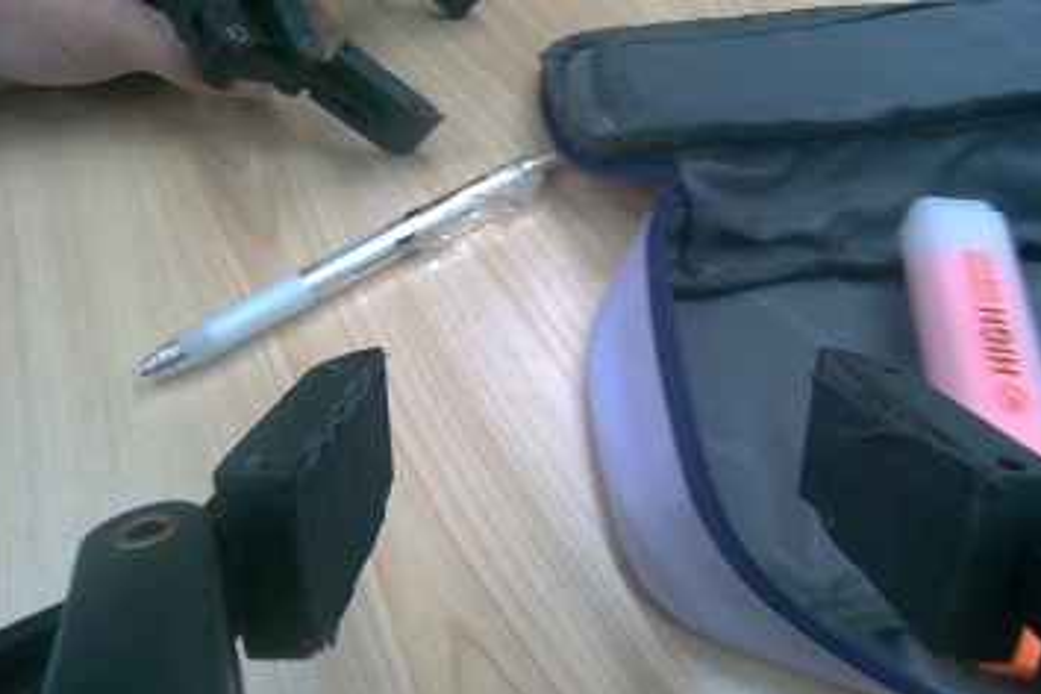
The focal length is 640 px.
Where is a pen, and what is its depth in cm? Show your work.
Position in the image: (471, 204)
Edges: (135, 373), (554, 164)
Size in the image = sqrt((554 - 135)**2 + (373 - 164)**2) = 468 px
Real size ~ 14.3 cm
Depth = focal length * real size / size in the image = 640 * 14.3 / 468 = 19.6 cm
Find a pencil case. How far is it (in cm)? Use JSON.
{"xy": [807, 116], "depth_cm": 18.1}
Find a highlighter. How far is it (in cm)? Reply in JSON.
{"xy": [983, 360], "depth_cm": 14.9}
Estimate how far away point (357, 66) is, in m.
0.20
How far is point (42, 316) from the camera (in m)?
0.20
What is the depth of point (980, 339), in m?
0.15
